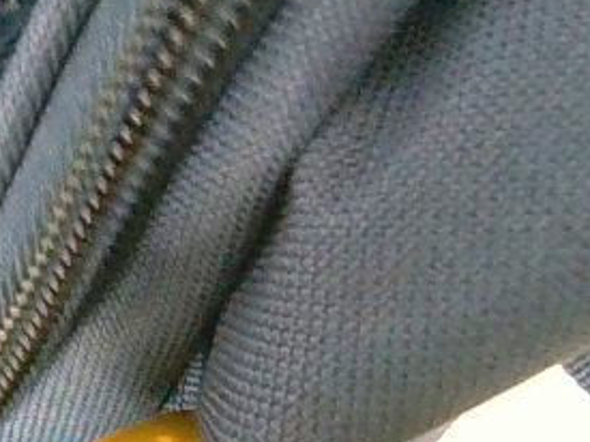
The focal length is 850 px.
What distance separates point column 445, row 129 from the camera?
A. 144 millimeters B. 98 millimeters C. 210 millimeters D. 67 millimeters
D
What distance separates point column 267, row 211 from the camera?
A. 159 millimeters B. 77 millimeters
B
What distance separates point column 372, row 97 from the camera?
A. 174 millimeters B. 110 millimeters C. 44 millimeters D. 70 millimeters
D
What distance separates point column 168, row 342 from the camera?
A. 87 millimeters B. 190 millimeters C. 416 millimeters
A
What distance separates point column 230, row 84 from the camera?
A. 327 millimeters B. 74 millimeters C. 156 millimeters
B
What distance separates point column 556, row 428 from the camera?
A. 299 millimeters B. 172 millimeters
B
